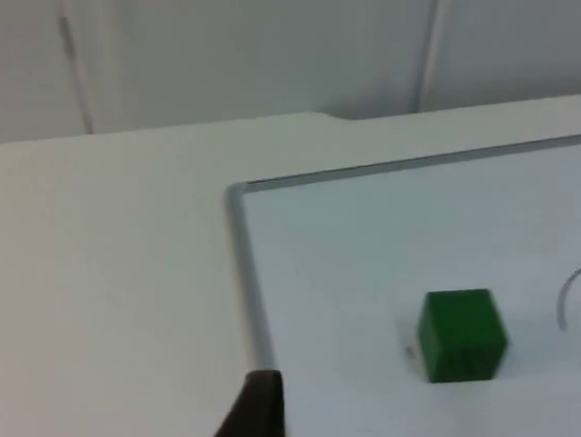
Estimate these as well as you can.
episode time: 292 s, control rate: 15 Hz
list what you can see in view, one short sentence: There's a green cube on a whiteboard with a grey frame, part of a curved line at the right, a pale table and grey panels behind.
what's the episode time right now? 292 s
Can you tell how far the point at (515, 173) is from the camera? (Unit: cm) No need to be exact. 67 cm, roughly.
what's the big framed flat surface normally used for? writing and drawing with markers
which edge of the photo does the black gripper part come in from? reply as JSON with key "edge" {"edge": "bottom"}
Which is the closer of the two, the point at (327, 273) or the green cube @ (460, 335)? It's the green cube @ (460, 335).
